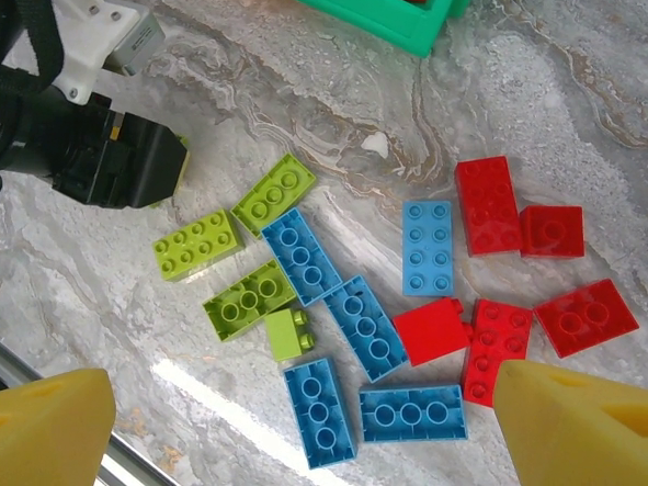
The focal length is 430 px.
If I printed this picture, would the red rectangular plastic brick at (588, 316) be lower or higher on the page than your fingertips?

Higher.

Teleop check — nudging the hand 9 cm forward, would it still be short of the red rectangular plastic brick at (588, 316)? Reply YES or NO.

YES.

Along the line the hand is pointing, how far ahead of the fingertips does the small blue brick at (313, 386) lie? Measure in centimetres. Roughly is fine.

14 cm.

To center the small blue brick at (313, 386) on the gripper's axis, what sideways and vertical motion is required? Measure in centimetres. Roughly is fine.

Right: 1 cm, then down: 15 cm.

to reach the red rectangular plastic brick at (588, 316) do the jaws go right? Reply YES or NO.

YES.

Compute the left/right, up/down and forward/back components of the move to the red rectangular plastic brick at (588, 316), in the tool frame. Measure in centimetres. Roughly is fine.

Right: 17 cm, then down: 9 cm, then forward: 14 cm.

